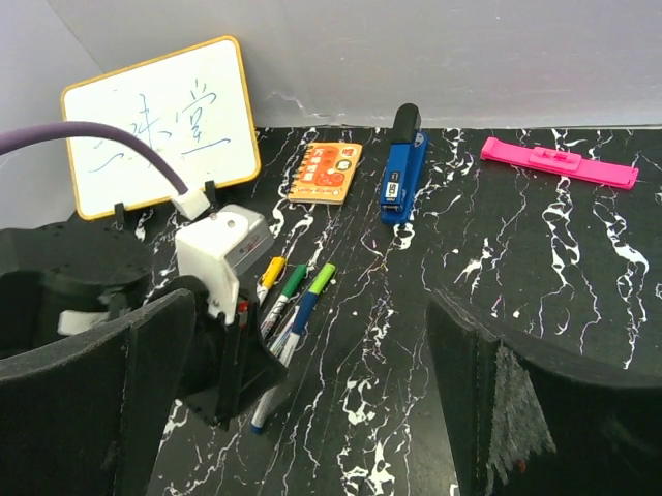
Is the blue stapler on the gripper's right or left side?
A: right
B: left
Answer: A: right
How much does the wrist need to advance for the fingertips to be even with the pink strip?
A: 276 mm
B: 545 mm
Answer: A: 276 mm
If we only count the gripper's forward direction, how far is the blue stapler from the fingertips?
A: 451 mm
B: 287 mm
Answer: B: 287 mm
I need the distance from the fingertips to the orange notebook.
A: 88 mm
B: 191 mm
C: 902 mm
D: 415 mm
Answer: D: 415 mm
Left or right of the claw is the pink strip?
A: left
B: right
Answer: B: right
